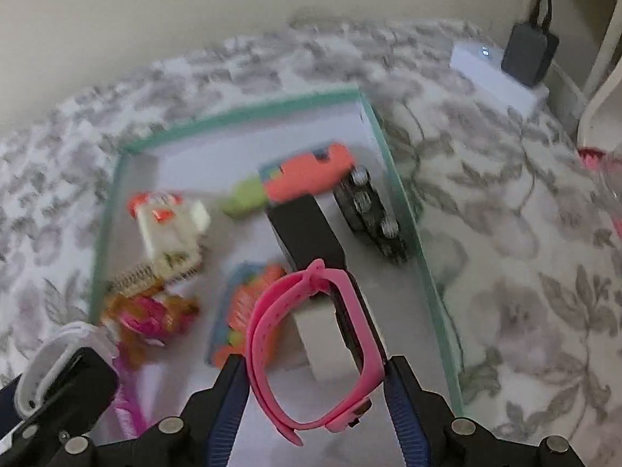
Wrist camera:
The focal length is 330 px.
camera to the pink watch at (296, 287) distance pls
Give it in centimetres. I'd say 12.7 centimetres.
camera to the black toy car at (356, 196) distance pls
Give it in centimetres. I'd say 21.3 centimetres.
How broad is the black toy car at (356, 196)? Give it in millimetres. The black toy car at (356, 196): about 25 millimetres.
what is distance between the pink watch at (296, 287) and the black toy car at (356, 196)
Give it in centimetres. Around 10.8 centimetres.
